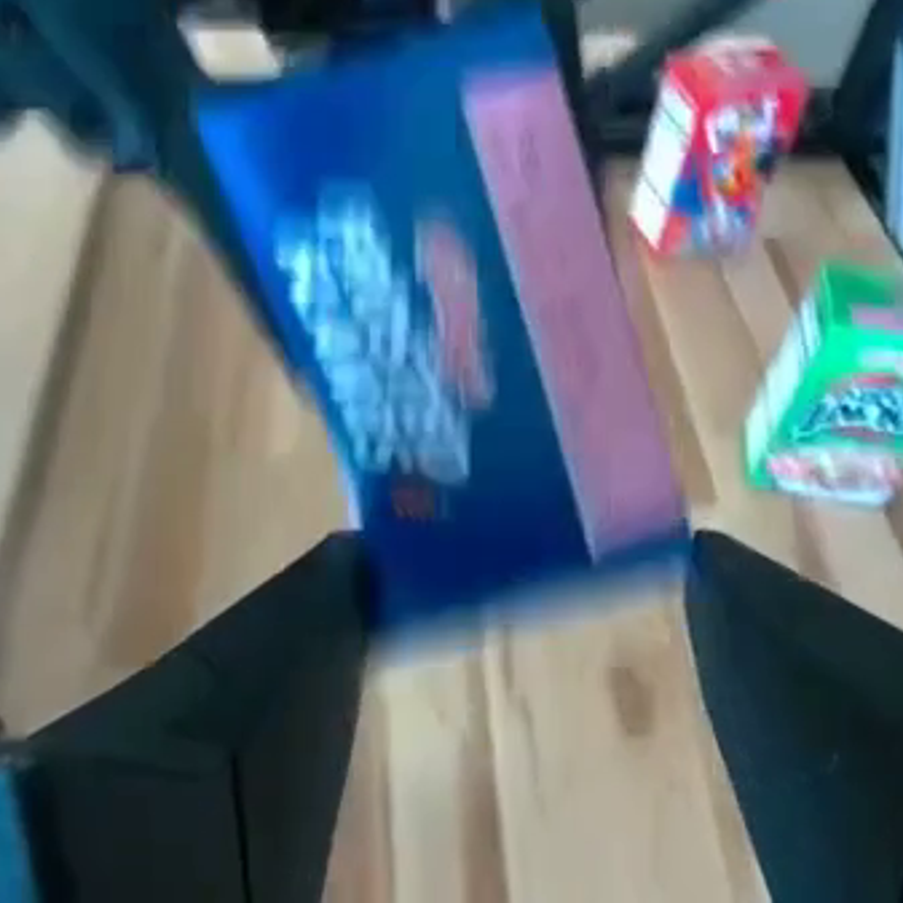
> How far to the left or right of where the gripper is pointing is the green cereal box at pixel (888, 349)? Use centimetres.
16.7 right
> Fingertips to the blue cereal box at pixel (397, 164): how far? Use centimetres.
5.3
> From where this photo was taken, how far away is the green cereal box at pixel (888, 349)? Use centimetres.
36.0
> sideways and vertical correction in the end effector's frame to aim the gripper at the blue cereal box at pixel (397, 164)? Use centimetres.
1.8 left; 5.0 up
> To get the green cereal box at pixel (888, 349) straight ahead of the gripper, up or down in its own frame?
down
